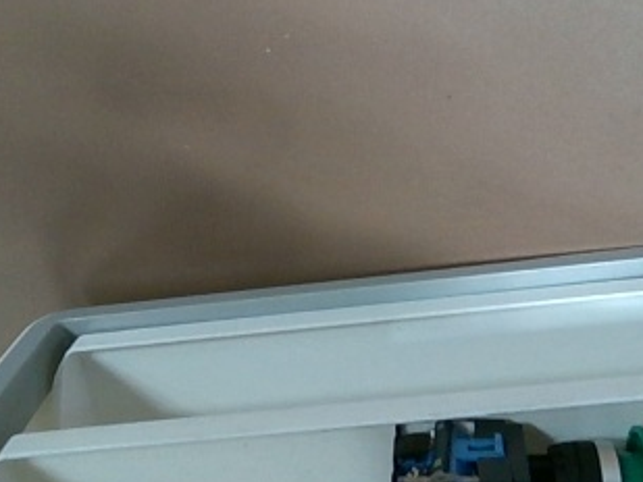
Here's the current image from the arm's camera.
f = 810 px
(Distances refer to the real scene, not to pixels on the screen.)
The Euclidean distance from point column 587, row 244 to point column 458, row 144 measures 0.066m.
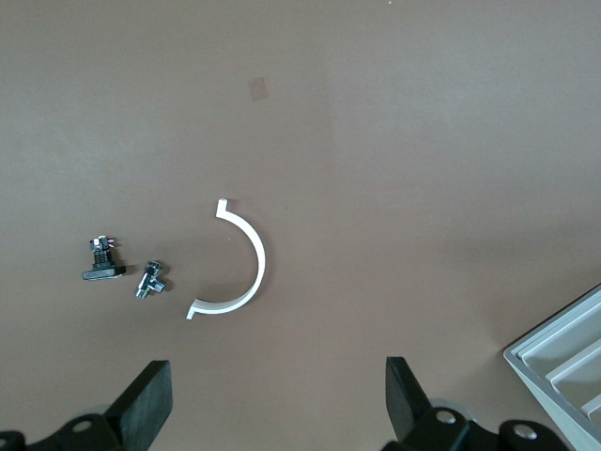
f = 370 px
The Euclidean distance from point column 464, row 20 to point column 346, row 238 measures 0.346m.
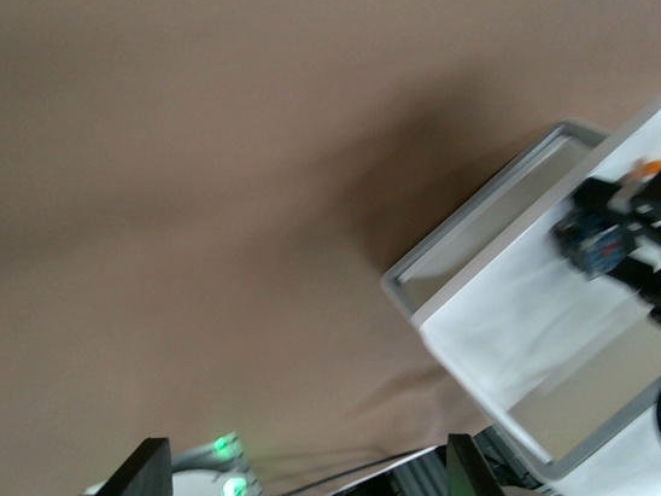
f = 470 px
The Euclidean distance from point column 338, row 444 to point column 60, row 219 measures 0.523m.
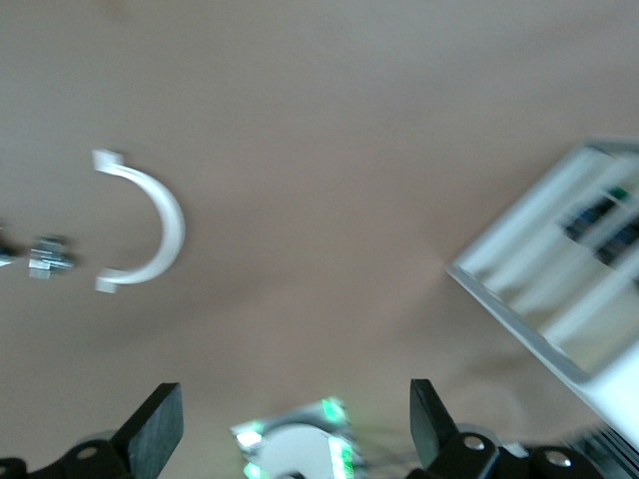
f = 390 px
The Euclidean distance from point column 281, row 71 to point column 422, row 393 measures 0.450m.
